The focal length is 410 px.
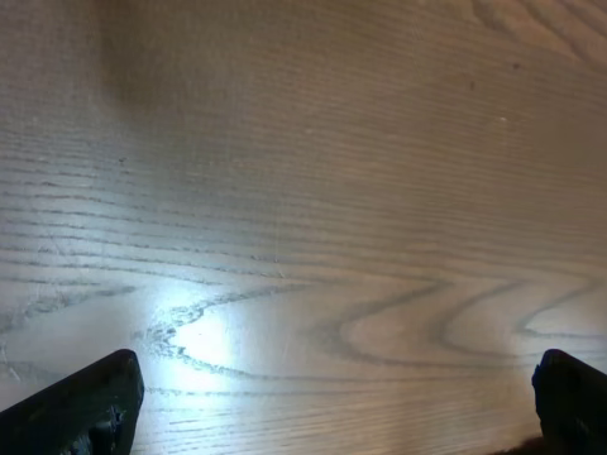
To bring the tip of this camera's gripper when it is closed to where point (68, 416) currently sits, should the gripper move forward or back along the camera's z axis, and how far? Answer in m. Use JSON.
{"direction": "back", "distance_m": 0.021}

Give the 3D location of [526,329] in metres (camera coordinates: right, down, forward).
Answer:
(0.210, 0.096, 0.369)

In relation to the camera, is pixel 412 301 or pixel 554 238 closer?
pixel 412 301

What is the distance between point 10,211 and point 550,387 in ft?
0.763

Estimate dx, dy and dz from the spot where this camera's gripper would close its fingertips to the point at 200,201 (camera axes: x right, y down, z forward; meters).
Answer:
(-0.063, -0.048, 0.139)

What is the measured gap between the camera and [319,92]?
0.235 metres

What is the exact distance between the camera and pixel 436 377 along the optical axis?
0.348m

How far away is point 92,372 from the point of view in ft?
0.271

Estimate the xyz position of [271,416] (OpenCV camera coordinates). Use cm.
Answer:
(-2.3, 13.8, 30.2)

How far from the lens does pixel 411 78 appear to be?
250 mm

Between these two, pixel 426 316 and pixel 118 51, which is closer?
pixel 118 51

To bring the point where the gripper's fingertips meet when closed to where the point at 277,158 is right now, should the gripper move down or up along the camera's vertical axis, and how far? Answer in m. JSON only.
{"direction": "up", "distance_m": 0.074}

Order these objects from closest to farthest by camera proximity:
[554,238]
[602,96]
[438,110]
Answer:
[438,110], [602,96], [554,238]

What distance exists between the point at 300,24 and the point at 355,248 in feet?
0.461

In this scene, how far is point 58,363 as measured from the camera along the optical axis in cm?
23.8

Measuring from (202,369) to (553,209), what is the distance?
300 millimetres

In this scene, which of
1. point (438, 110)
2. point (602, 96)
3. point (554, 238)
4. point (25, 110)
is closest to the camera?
point (25, 110)

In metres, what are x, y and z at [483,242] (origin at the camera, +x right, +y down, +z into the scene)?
(0.143, 0.011, 0.315)

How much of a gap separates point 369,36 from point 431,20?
4.3 cm

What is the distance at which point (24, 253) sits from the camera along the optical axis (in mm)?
214

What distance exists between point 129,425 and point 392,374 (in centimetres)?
27.1

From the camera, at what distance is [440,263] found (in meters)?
0.307

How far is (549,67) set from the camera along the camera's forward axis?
0.922ft

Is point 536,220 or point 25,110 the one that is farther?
point 536,220

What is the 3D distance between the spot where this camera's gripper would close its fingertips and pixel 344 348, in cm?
21.7

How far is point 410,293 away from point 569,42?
216 mm

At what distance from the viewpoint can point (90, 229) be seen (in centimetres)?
22.0
